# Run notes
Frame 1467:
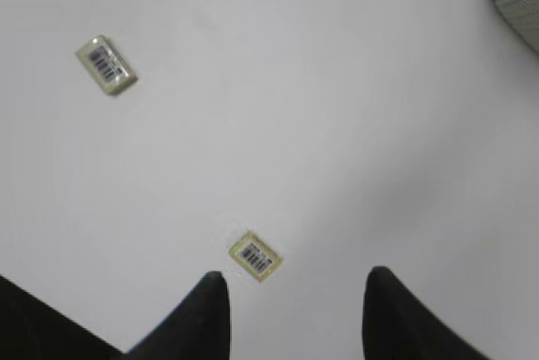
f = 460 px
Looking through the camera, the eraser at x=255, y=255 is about 32 cm away.
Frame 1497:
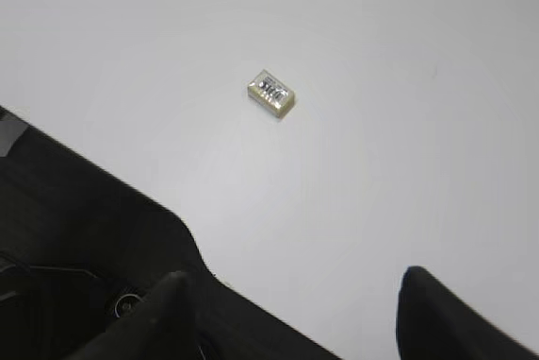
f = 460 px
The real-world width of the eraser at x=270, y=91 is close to 2 cm.
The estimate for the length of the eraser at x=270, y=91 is 3 cm.
